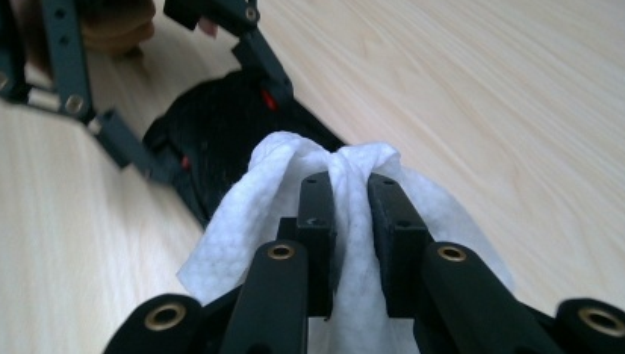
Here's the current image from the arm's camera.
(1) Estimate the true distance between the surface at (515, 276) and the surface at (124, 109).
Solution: 0.223 m
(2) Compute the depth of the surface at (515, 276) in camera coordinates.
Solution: 0.146 m
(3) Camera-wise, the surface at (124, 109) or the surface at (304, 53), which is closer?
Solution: the surface at (124, 109)
